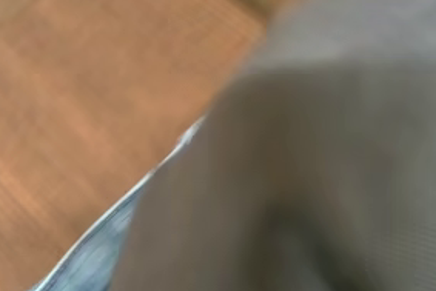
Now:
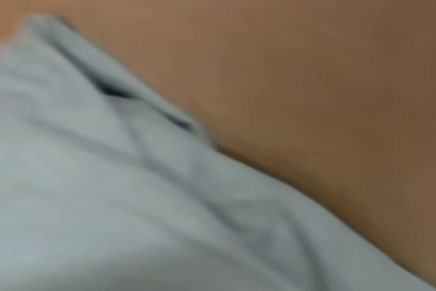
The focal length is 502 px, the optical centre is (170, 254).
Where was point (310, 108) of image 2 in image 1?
out of view
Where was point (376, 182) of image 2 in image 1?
out of view
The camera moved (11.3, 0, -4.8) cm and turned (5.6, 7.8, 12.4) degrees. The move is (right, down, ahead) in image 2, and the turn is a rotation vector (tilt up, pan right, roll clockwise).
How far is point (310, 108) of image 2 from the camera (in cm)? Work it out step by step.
Match in image 1: out of view, so can't triangulate
Depth by eye ≈ 16.8 cm
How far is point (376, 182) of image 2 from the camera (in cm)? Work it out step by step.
Match in image 1: out of view, so can't triangulate
Depth by eye ≈ 17.6 cm
